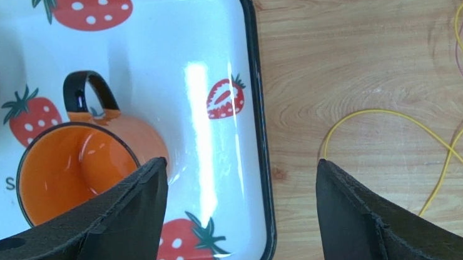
Relative to the gripper, is the strawberry tray at (152, 27) on the left? (yes/no)
Yes.

In which direction and by how much should the end effector translate sideways to align with the orange mug at (86, 154)?
0.132 m left.

Is the orange mug at (86, 154) still farther away than 0.073 m along the line the tool tip is pointing? (yes/no)
Yes.

